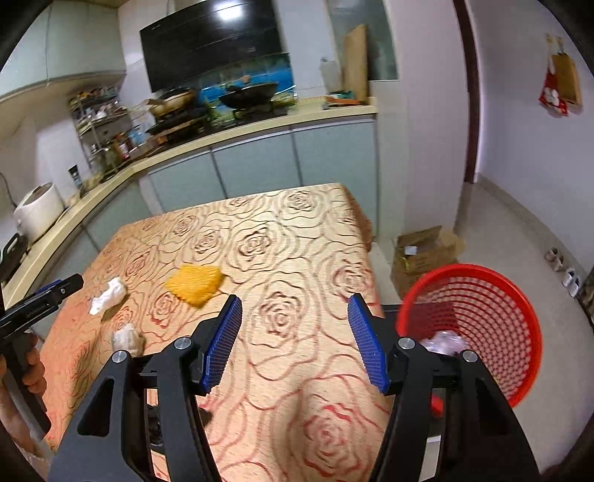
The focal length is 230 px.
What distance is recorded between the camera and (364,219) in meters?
0.571

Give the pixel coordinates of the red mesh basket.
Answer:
[483,308]

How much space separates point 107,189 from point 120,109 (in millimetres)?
775

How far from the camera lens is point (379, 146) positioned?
3.033 feet

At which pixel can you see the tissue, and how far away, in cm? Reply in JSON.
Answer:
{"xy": [108, 295], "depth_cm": 26.9}

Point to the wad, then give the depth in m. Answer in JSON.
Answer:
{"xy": [126, 337], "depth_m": 0.205}

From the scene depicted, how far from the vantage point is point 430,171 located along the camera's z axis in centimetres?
75.2

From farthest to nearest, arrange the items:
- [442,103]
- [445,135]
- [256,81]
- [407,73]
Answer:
1. [256,81]
2. [445,135]
3. [442,103]
4. [407,73]

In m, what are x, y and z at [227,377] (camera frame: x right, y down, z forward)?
(-0.068, 0.134, 0.195)

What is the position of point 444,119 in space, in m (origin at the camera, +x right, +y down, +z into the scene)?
(0.549, -0.460, 0.617)

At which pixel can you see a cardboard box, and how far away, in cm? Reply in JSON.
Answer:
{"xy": [423, 252], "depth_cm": 87.2}

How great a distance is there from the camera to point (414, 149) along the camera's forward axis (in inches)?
27.47

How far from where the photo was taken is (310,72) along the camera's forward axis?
1.144 meters

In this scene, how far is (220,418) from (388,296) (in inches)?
39.61

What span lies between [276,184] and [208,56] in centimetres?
93.9

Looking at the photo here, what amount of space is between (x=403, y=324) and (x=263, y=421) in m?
0.168

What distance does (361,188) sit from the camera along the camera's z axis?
1.081 metres

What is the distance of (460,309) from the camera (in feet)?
0.902

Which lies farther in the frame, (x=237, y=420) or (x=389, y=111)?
(x=389, y=111)

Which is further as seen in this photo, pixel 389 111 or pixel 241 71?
pixel 241 71

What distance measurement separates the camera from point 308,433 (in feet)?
0.464
